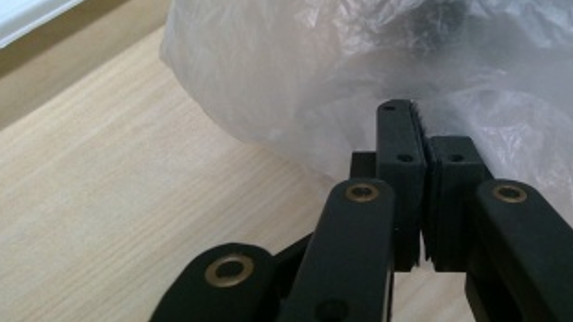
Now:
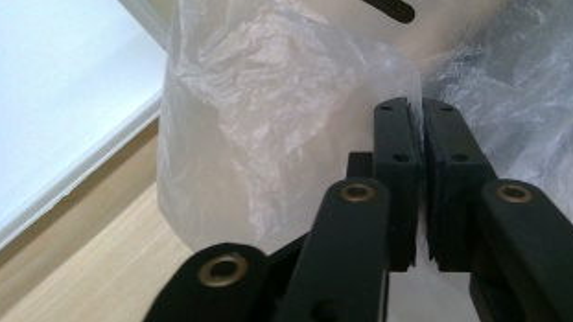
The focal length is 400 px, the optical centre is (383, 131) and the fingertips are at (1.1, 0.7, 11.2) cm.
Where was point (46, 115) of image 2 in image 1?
out of view
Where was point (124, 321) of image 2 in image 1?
[65, 205]
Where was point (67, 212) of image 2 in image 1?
[1, 77]
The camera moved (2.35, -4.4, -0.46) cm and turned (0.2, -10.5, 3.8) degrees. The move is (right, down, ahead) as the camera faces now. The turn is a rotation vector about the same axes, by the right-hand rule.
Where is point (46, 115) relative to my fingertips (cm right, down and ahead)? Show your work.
Match in image 1: out of view, so can't triangulate
Estimated depth ≈ 18.9 cm
Right of the camera ≈ -16.1 cm
Down from the camera ≈ -0.8 cm
Offset = (right, down, depth) - fingertips = (-16.1, -0.8, 18.9) - (1.1, 0.7, 11.2) = (-17.2, -1.5, 7.7) cm
Would the fingertips close on that exact spot? no
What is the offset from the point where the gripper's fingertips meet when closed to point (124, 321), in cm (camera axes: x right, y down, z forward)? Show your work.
Match in image 1: (65, 205)
Lens distortion: small
Without the rotation = (65, 205) rotated by (-0.2, 10.5, -3.8) degrees = (175, 214)
Shift in y = 214 - 321 = -107 px
Pixels from centre = 214 - 131 = 83 px
Depth = (focal length * move down - pixels from centre * move ahead) / shift = (400 * (-4.4) - 83 * (-0.46)) / (-107) = (-1760 - (-38.18)) / (-107) = -1721.82 / (-107) = 16.1 cm
Right of the camera = (x - centre x) * depth / focal length = (124 - 383) * 16.1 / 400 = -10.4 cm
Down from the camera = (y - centre y) * depth / focal length = (321 - 131) * 16.1 / 400 = 7.6 cm
Offset = (right, down, depth) - fingertips = (-10.4, 7.6, 16.1) - (1.1, 0.7, 11.2) = (-11.5, 6.9, 4.9) cm
Would the fingertips close on that exact spot? no
